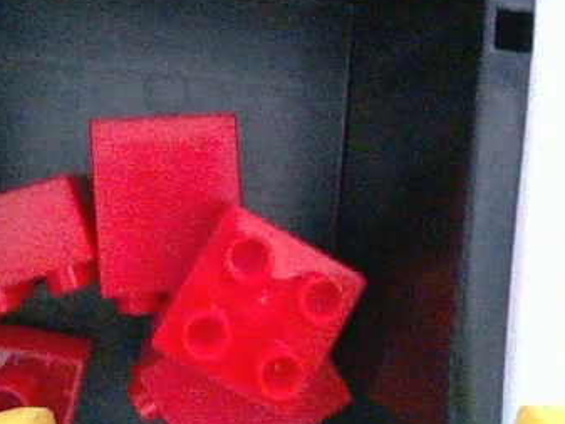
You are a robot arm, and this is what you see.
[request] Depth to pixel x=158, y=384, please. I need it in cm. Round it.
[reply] 14 cm
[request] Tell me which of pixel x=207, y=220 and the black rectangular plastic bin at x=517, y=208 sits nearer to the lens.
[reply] The black rectangular plastic bin at x=517, y=208
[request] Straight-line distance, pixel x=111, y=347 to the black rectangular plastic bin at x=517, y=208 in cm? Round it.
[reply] 11 cm
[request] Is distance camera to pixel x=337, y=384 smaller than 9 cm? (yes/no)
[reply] No
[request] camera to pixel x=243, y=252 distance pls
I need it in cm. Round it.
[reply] 13 cm
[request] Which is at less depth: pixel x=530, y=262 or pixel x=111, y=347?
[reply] Pixel x=530, y=262
